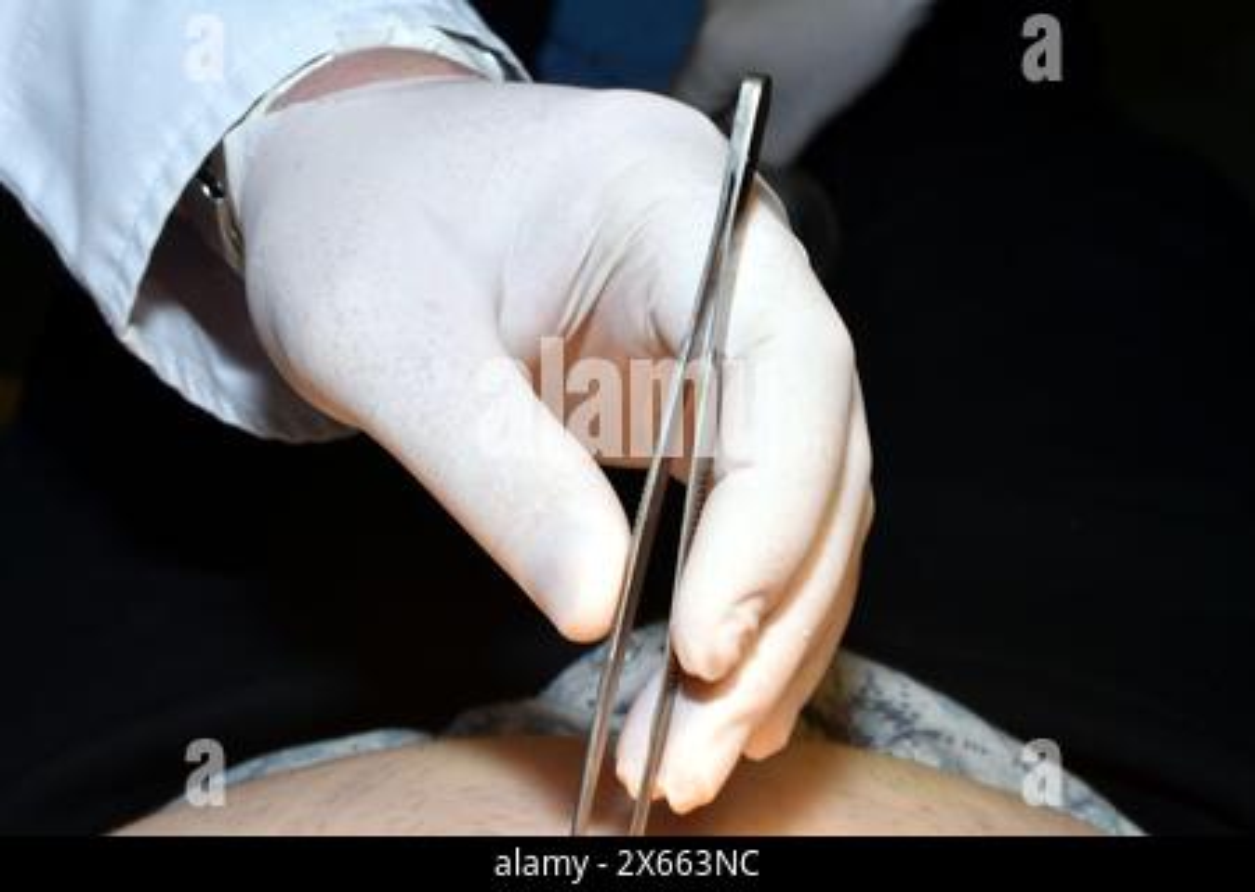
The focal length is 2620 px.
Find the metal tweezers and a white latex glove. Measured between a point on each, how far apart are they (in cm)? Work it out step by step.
Metal tweezers: at (701, 461), depth ≈ 54.2 cm
White latex glove: at (606, 274), depth ≈ 58.5 cm
Difference across the image ≈ 4.6 cm
Depth difference = 58.5 − 54.2 = 4.3 cm
Distance = √(difference across the image² + depth difference²) = √(4.6² + 4.3²) = 6.3 cm
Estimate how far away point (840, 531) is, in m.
0.562
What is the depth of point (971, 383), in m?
0.786
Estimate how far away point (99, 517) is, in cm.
72.8
